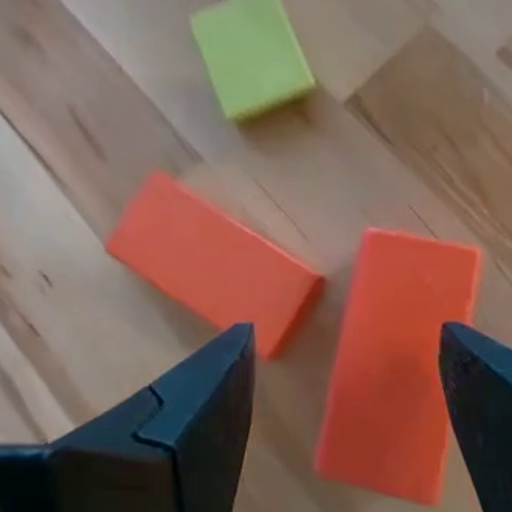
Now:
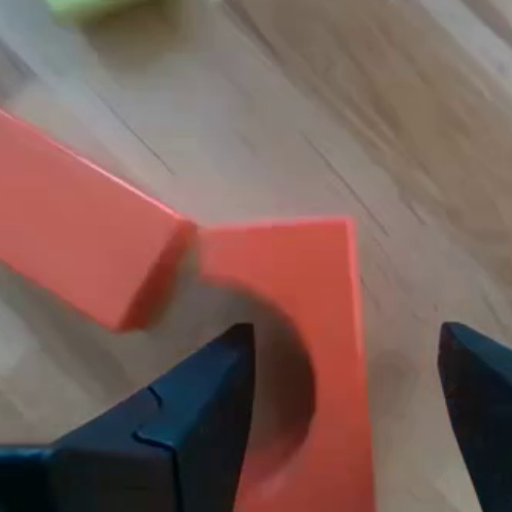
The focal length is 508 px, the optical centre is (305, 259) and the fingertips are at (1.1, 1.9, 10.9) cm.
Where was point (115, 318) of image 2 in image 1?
[267, 351]
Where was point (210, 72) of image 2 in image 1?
[337, 157]
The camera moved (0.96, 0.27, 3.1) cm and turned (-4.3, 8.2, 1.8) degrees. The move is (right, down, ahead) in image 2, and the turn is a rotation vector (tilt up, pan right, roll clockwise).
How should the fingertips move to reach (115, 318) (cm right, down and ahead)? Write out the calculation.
Match in image 1: (267, 351)
Lens distortion: small
Without the rotation = (267, 351) rotated by (4.3, -8.2, -1.8) degrees = (196, 316)
Parallax in x = 196 − 115 = 81 px
Pixels from centre = 196 − 305 = -109 px
Depth = (focal length × move right − pixels from centre × move ahead) / parallax = (508 × 0.96 − (-109) × 3.1) / 81 = (487.68 − (-337.9)) / 81 = 825.58 / 81 = 10.2 cm
Right of the camera = (x − centre x) × depth / focal length = (115 − 305) × 10.2 / 508 = -3.8 cm
Down from the camera = (y − centre y) × depth / focal length = (318 − 259) × 10.2 / 508 = 1.2 cm
From the fingertips = (right, down, depth) − fingertips = (-3.8, 1.2, 10.2) − (1.1, 1.9, 10.9) = (-4.9, -0.7, -0.7) cm
If I closed now, would that point be between the fingertips? maybe
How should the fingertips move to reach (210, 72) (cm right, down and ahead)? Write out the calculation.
Match in image 1: (337, 157)
Lens distortion: small
Without the rotation = (337, 157) rotated by (4.3, -8.2, -1.8) degrees = (260, 117)
Parallax in x = 260 − 210 = 50 px
Pixels from centre = 260 − 305 = -45 px
Depth = (focal length × move right − pixels from centre × move ahead) / parallax = (508 × 0.96 − (-45) × 3.1) / 50 = (487.68 − (-139.5)) / 50 = 627.18 / 50 = 12.5 cm
Right of the camera = (x − centre x) × depth / focal length = (210 − 305) × 12.5 / 508 = -2.3 cm
Down from the camera = (y − centre y) × depth / focal length = (72 − 259) × 12.5 / 508 = -4.6 cm
From the fingertips = (right, down, depth) − fingertips = (-2.3, -4.6, 12.5) − (1.1, 1.9, 10.9) = (-3.4, -6.5, 1.6) cm
If I closed now, would that point be between the fingertips? no
